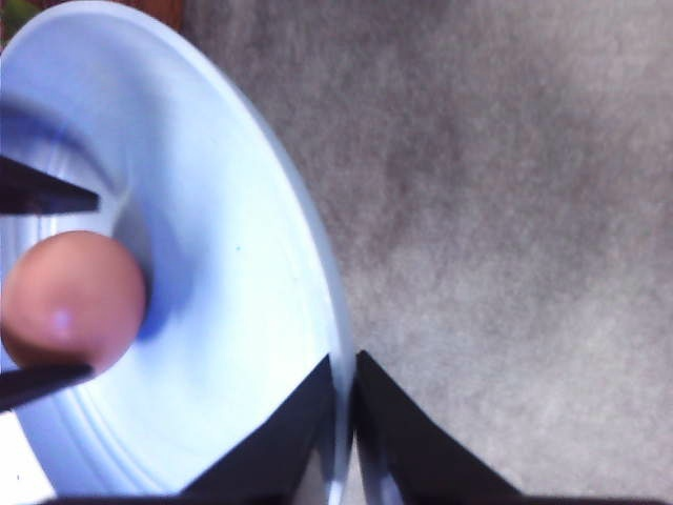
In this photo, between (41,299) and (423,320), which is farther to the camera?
(423,320)

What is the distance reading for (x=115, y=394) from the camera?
205mm

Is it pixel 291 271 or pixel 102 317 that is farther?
pixel 102 317

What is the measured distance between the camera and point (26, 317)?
158 millimetres

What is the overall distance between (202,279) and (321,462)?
0.327 feet

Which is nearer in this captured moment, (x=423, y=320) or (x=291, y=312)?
(x=291, y=312)

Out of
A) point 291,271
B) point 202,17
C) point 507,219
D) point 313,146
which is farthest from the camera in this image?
point 202,17

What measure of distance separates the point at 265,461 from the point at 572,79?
0.161m

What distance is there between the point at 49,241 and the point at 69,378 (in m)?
0.049

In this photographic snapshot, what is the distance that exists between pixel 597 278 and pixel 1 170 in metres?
0.204

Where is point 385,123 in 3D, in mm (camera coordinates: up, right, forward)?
(56, 18, 210)

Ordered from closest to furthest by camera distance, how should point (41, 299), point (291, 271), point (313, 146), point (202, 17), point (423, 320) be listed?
1. point (291, 271)
2. point (41, 299)
3. point (423, 320)
4. point (313, 146)
5. point (202, 17)

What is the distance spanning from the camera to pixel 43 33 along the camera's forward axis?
5.57 inches

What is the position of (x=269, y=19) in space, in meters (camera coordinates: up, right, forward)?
(0.119, -0.039, 0.245)

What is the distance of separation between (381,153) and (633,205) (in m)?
0.100

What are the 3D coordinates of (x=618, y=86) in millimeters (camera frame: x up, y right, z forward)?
(55, 91, 159)

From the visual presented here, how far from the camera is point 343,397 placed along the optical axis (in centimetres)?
10.3

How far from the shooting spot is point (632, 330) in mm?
160

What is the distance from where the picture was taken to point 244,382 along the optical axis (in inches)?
6.30

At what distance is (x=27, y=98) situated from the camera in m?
0.169

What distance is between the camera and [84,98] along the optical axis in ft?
0.540

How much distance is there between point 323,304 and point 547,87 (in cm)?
12.7

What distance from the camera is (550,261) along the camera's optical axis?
0.174 meters
